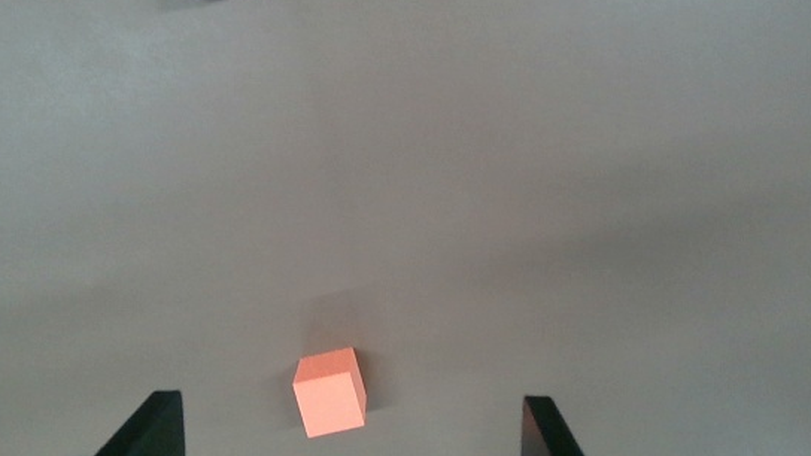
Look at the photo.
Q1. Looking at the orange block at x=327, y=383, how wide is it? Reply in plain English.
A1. The estimated width of the orange block at x=327, y=383 is 69 millimeters.

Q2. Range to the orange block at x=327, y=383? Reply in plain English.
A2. Seen from the camera, the orange block at x=327, y=383 lies at a depth of 589 millimeters.

